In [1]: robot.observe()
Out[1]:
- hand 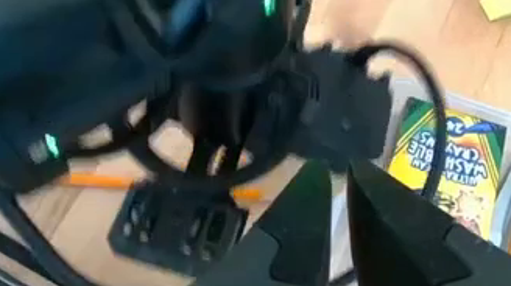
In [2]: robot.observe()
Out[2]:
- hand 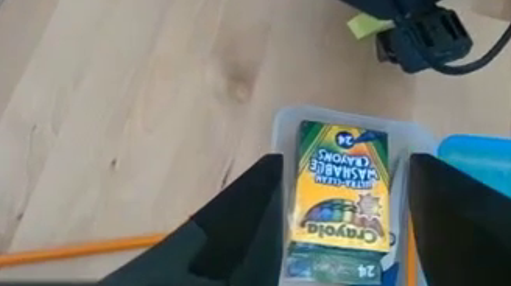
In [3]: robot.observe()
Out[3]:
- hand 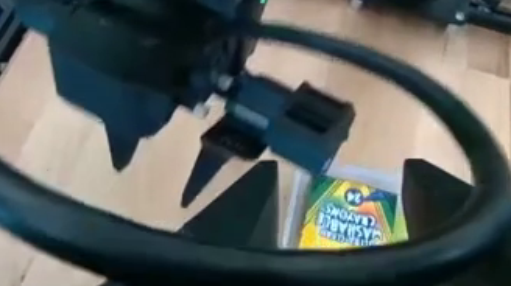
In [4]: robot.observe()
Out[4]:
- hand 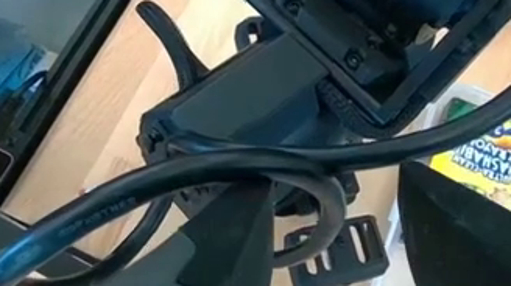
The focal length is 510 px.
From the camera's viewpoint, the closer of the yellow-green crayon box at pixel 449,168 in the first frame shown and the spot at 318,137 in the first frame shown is the spot at 318,137 in the first frame shown.
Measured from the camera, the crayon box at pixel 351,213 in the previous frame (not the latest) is 396 millimeters away.
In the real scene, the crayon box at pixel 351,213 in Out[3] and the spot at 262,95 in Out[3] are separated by 183 millimeters, point to point.
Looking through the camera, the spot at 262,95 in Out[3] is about 248 millimeters away.
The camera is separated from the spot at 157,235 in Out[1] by 235 millimeters.
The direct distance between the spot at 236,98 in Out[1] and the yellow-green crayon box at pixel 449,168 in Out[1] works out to 174 millimeters.
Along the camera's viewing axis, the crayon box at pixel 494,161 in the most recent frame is 356 millimeters out.
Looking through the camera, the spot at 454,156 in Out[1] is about 328 millimeters away.
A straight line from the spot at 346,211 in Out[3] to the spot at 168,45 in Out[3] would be 248 millimeters long.
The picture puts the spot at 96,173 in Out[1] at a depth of 383 millimeters.
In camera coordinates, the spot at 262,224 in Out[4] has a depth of 83 millimeters.
